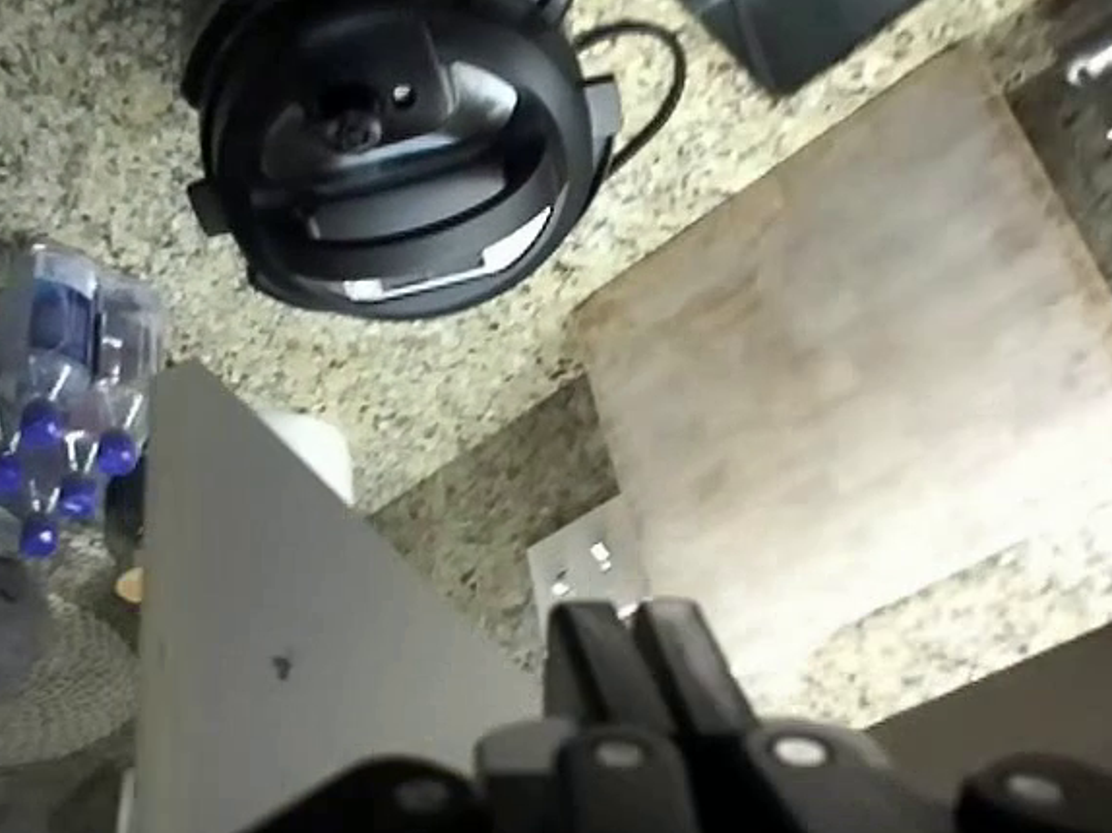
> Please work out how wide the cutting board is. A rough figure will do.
approx. 0.36 m
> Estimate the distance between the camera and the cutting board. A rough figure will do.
approx. 1.00 m
